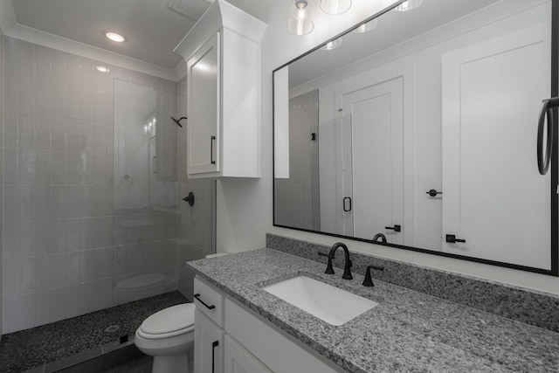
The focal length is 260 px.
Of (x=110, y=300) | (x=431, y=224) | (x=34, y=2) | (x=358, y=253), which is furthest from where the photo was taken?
(x=110, y=300)

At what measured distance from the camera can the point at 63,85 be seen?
7.31ft

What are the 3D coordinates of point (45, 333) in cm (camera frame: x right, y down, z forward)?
(-182, 114, 202)

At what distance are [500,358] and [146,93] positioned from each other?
3063 mm

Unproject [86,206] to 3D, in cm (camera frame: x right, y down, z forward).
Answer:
(-173, 18, 234)

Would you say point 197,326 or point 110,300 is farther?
point 110,300

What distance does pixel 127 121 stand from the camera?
8.28ft

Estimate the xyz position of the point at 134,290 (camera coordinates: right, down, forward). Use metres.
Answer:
(-1.42, 1.02, 2.54)

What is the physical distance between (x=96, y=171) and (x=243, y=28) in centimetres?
186

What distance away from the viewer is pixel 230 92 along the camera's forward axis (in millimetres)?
1521

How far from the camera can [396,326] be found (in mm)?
716

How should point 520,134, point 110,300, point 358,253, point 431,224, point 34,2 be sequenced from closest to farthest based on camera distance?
1. point 520,134
2. point 431,224
3. point 358,253
4. point 34,2
5. point 110,300

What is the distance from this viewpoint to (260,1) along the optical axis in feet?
5.47

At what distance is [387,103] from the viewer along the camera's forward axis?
106 centimetres

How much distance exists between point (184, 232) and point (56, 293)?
1.11 metres

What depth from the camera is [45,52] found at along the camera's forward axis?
2146 millimetres

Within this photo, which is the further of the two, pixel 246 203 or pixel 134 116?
pixel 134 116

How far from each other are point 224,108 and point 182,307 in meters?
1.40

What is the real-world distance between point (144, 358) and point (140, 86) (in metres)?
2.41

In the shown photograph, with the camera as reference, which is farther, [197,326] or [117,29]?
[117,29]

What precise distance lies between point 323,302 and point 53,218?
237cm

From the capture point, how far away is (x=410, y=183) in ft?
3.27

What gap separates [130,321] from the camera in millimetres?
2209
